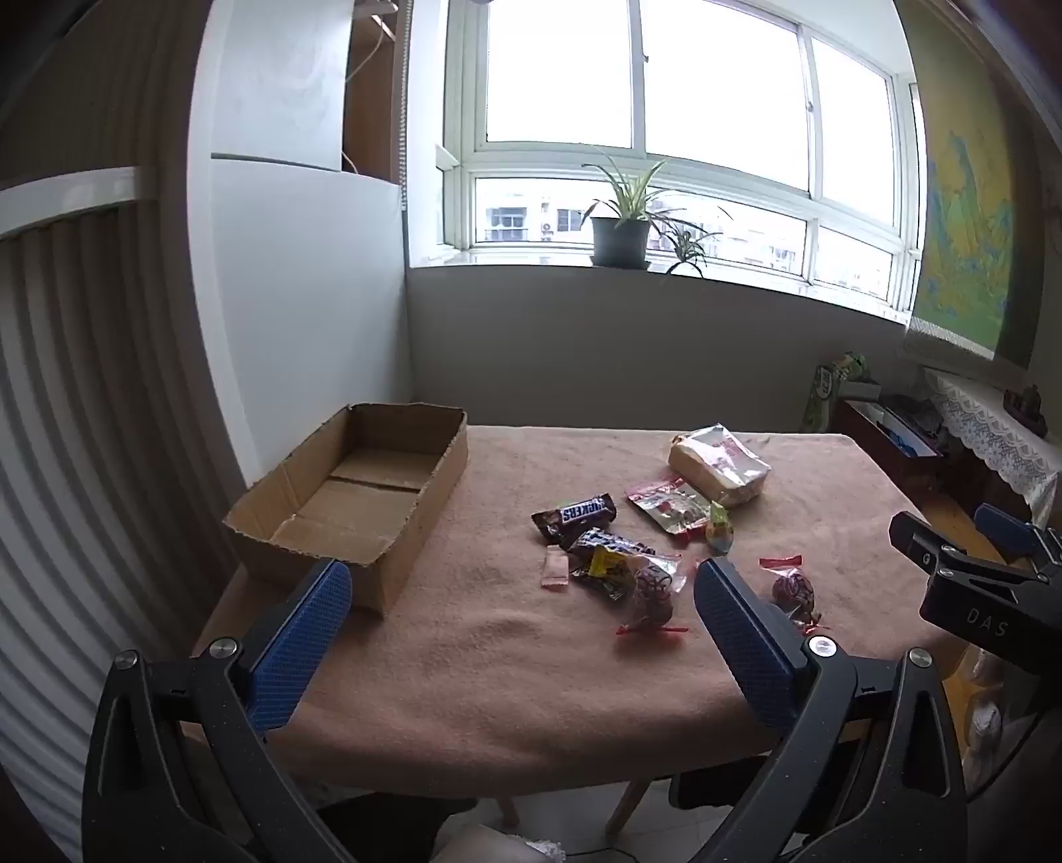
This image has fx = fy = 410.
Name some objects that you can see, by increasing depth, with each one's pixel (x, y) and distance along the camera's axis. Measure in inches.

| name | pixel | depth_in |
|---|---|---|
| red wrapped snack | [792, 591] | 10.6 |
| yellow snack packet | [605, 563] | 12.8 |
| small pink packet | [555, 575] | 13.2 |
| snickers candy bar | [583, 547] | 13.7 |
| snickers candy bar | [561, 526] | 14.8 |
| red white snack bag | [672, 502] | 16.1 |
| brown cardboard box | [366, 490] | 17.2 |
| packaged bread | [713, 461] | 17.2 |
| potted green plant | [686, 240] | 27.5 |
| potted green plant | [620, 239] | 33.2 |

